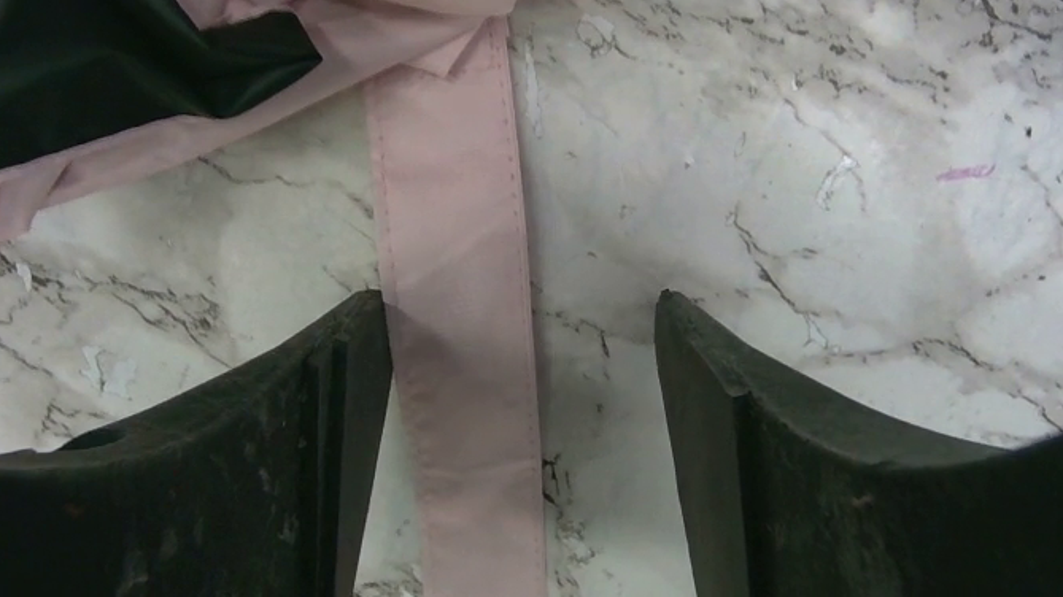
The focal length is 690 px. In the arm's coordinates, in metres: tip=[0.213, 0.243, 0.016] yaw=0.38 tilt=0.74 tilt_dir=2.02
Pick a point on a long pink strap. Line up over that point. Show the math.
Long pink strap: at (440, 119)
Spot straight below the gripper: (523, 304)
Gap right in the picture: about -0.016 m
Gap up in the picture: about 0.040 m
Picture right, in the arm's axes = (cos(yaw), sin(yaw)) = (cos(0.38), sin(0.38)) = (0.929, 0.371)
Picture up, in the arm's axes = (-sin(yaw), cos(yaw)) = (-0.371, 0.929)
Move = gap right * picture right + gap up * picture up = -0.016 * (0.929, 0.371) + 0.040 * (-0.371, 0.929) = (-0.030, 0.031) m
New position = tip + move = (0.213, 0.243) + (-0.030, 0.031) = (0.183, 0.274) m
Length of the move = sqrt((-0.030)^2 + 0.031^2) = 0.043 m
Lined up before the move (within 0.02 m)? 0.043 >= 0.02, so no
